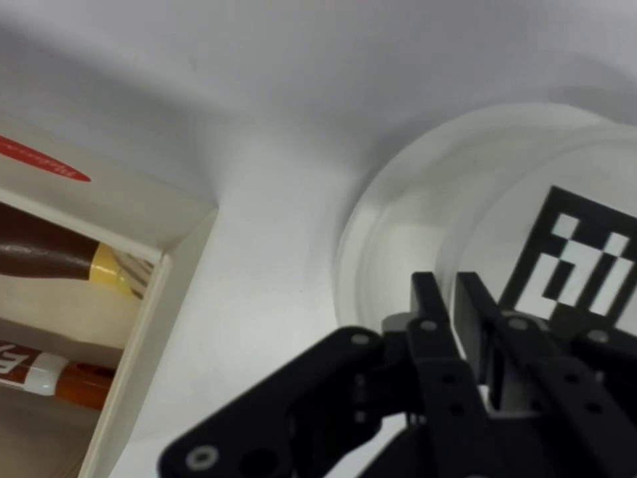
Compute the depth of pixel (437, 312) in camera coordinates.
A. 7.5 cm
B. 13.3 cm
B.
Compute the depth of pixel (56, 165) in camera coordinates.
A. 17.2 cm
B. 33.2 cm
A.
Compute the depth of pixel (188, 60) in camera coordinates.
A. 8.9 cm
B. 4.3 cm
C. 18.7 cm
C.
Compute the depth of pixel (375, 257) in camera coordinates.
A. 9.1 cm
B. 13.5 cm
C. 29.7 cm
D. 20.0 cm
D.
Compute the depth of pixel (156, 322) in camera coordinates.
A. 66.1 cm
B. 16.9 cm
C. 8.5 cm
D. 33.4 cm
B.
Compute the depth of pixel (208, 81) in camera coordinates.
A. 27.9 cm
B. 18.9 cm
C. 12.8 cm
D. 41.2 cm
B.
